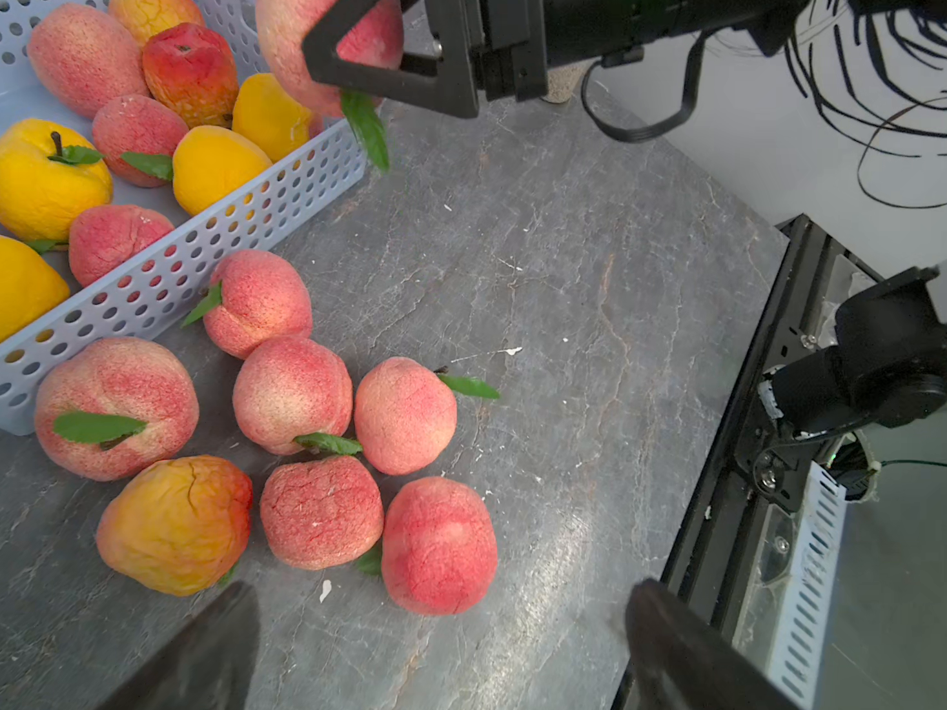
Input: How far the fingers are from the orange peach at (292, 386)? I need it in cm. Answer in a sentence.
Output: I'd put it at 17.3 cm.
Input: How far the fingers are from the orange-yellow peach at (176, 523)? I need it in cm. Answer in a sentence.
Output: I'd put it at 17.5 cm.
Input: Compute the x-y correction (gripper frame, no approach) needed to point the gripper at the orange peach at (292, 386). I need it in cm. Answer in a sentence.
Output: Move the gripper 8.3 cm to the left and 3.7 cm down.
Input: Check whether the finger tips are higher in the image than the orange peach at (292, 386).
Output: No.
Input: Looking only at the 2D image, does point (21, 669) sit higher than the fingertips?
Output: No.
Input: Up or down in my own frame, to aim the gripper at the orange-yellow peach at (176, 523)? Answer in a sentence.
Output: It's down in the gripper's frame.
